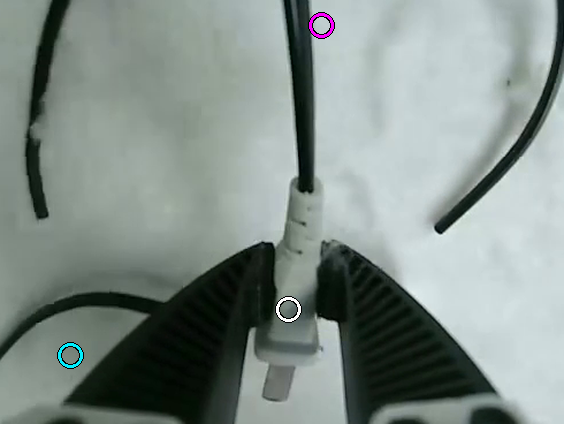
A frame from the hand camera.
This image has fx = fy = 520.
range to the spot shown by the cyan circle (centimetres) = 20.6
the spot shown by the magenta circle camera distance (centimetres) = 14.6
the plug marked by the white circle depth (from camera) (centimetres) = 13.1
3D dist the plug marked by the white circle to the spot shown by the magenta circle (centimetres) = 7.9
